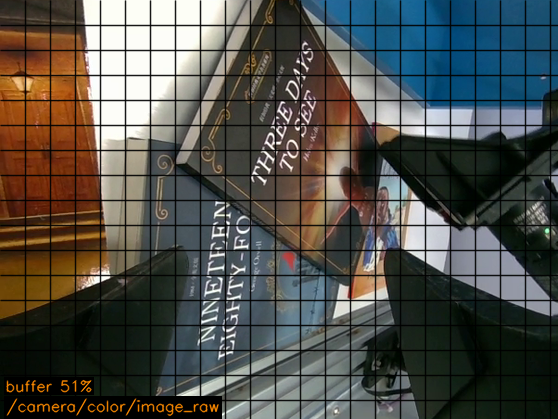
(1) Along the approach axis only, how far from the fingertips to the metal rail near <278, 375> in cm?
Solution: Approximately 1.1 cm.
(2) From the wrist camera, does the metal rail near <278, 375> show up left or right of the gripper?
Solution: Left.
